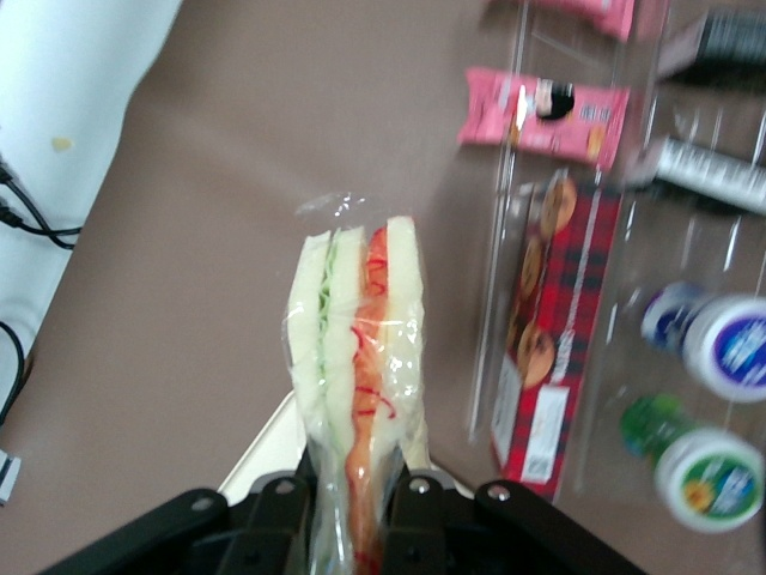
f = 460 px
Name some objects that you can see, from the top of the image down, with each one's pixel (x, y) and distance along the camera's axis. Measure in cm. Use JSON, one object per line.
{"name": "pink snack package", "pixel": [569, 121], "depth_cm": 34.1}
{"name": "red plaid cookie box", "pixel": [571, 227], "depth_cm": 30.8}
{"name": "clear plastic tray", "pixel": [664, 235], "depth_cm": 39.5}

